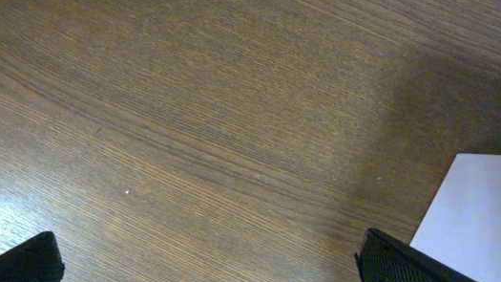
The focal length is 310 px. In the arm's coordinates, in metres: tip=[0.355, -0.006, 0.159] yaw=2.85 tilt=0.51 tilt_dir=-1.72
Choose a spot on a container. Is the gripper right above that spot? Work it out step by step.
Container: at (474, 217)
Spot straight below the gripper: (226, 187)
Error right in the image ≈ 0.168 m
Error up in the image ≈ -0.012 m
Image right, in the arm's axes = (cos(yaw), sin(yaw)) = (cos(2.85), sin(2.85)) = (-0.958, 0.287)
Image up, in the arm's axes = (-sin(yaw), cos(yaw)) = (-0.287, -0.958)
Move = error right × image right + error up × image up = 0.168 × (-0.958, 0.287) + (-0.012) × (-0.287, -0.958) = (-0.158, 0.060) m
Target = tip + move = (0.355, -0.006) + (-0.158, 0.060) = (0.197, 0.054) m
Distance to move = √((-0.158)² + 0.060²) = 0.169 m
Lined up (within 0.02 m)? 0.169 ≥ 0.02, so no
